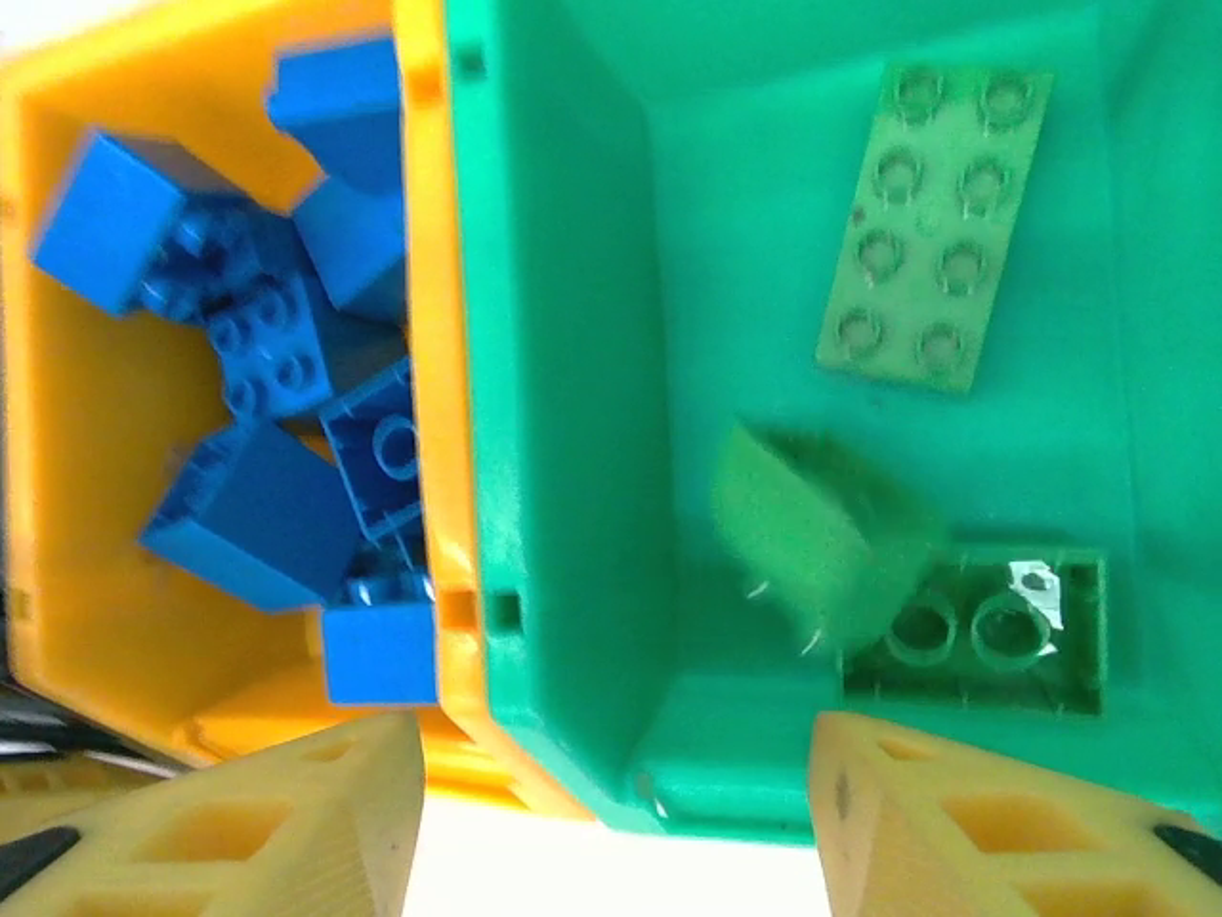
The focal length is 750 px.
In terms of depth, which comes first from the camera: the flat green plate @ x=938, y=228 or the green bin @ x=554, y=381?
green bin
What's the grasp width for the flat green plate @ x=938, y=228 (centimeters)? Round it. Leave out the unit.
3
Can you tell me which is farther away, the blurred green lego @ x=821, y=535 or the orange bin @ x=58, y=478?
orange bin
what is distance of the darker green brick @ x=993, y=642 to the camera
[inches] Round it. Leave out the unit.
6
